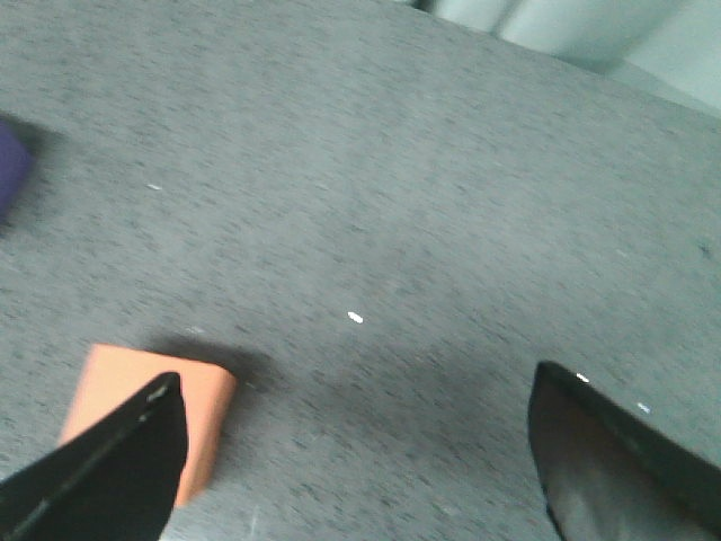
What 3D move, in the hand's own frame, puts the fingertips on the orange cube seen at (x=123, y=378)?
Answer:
Left 10.8 centimeters, down 6.7 centimeters, forward 11.6 centimeters.
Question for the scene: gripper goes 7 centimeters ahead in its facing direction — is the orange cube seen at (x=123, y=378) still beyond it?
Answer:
Yes.
